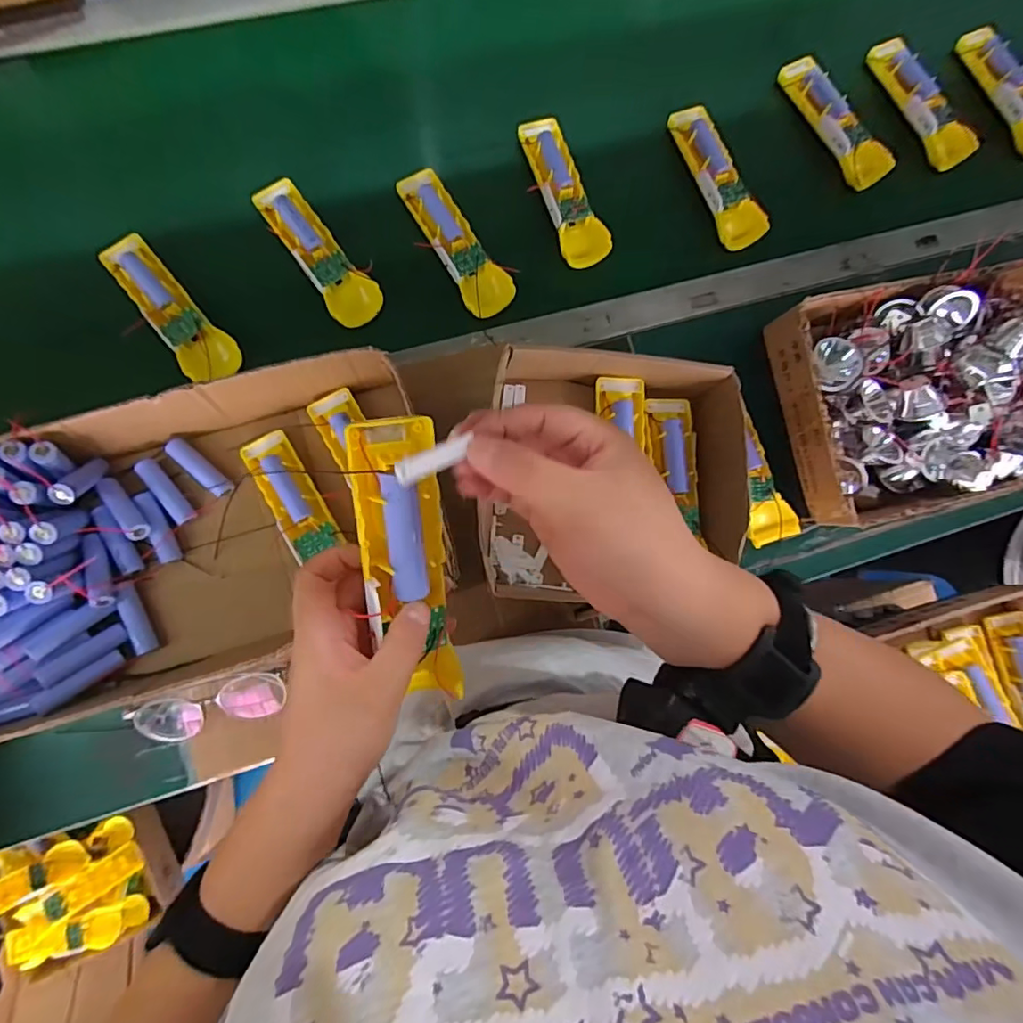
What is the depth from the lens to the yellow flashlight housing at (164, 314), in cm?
51.6
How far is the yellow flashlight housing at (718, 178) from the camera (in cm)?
60.1
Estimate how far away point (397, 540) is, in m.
0.27
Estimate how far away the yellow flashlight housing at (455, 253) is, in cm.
55.3
